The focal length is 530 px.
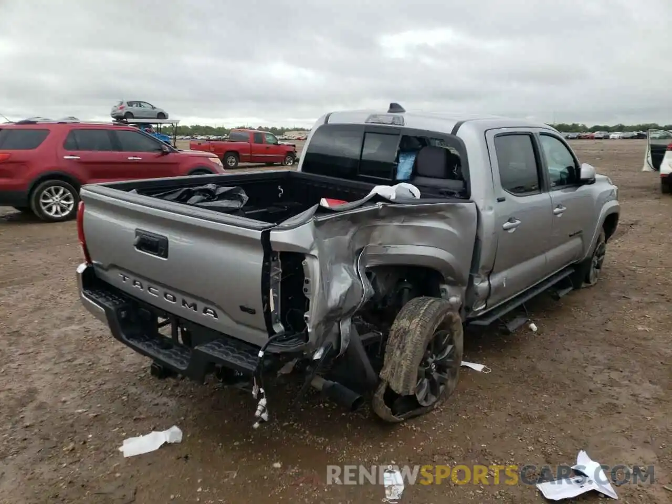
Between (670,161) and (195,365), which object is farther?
(670,161)

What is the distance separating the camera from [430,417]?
11.3 ft

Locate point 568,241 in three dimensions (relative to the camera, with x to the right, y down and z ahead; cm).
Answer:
(222, -10, 503)

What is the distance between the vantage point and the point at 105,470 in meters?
2.87

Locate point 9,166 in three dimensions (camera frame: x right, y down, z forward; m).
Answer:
(-5.56, -1.46, 8.95)

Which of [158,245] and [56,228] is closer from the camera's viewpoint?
[158,245]

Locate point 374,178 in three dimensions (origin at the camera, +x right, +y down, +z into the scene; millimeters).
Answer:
(308, -589, 4199)

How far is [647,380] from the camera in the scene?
3.96m

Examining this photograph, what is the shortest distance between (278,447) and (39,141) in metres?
8.57

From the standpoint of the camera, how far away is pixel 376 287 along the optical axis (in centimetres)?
329

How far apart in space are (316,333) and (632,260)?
634 cm

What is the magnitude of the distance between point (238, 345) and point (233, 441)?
0.82m

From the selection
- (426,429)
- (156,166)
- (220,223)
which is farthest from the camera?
(156,166)

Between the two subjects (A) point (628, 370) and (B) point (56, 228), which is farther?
(B) point (56, 228)

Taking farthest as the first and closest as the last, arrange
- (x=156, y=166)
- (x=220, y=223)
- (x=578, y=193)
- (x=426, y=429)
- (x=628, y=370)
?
(x=156, y=166)
(x=578, y=193)
(x=628, y=370)
(x=426, y=429)
(x=220, y=223)

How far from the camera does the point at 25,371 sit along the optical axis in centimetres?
390

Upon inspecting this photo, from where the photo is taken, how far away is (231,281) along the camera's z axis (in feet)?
8.30

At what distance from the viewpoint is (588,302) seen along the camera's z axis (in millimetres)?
5621

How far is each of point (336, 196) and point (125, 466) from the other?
246 cm

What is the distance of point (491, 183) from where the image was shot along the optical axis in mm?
3676

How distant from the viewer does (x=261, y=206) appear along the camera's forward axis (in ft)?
15.0

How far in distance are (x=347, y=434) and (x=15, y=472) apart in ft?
6.06

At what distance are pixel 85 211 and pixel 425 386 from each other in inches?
95.5
